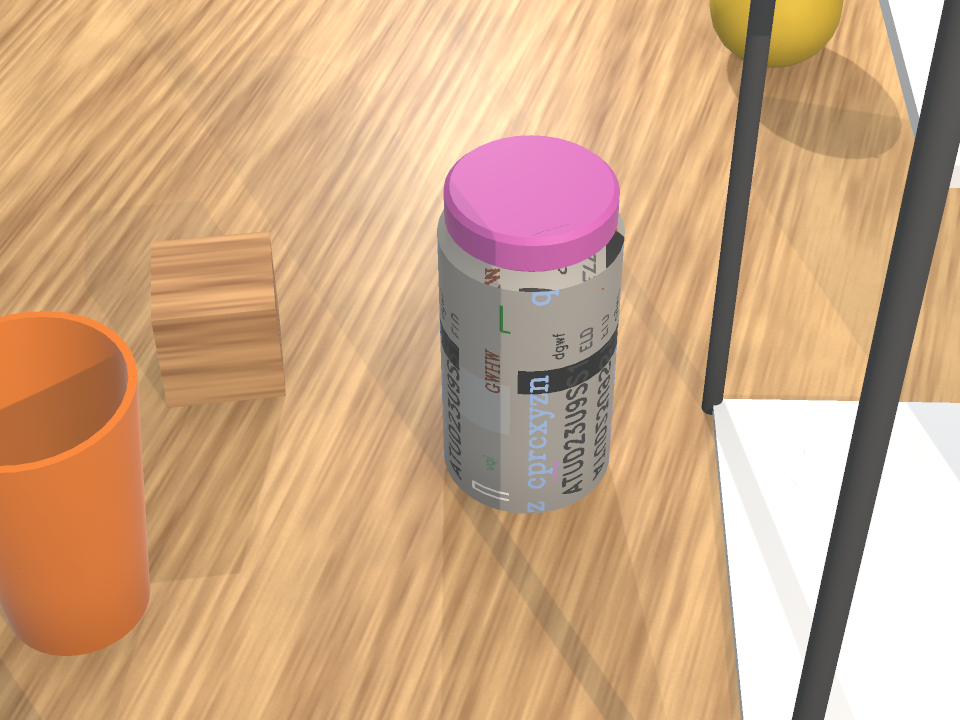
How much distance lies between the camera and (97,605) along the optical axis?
0.592 m

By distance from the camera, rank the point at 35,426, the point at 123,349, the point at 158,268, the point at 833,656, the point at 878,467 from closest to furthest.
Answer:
the point at 878,467
the point at 833,656
the point at 123,349
the point at 35,426
the point at 158,268

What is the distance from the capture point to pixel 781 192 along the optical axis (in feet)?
2.626

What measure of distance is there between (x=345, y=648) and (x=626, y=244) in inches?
9.98

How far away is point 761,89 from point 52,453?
28.4cm

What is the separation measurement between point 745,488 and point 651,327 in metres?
0.103

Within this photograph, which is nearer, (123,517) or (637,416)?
(123,517)

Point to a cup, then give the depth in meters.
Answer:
[73,494], 0.543 meters

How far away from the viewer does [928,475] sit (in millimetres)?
663

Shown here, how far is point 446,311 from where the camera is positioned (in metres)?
0.603

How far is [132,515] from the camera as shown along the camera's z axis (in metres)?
0.579

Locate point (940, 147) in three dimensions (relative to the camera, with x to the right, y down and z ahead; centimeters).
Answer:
(8.6, -4.0, 31.7)

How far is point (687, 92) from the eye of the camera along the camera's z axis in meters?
0.860

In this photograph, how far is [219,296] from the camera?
676 mm

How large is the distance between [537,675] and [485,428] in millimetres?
91

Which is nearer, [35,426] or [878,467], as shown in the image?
[878,467]

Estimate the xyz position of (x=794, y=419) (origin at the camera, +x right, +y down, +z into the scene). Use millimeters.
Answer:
(127, 24, 685)

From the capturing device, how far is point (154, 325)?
668 mm
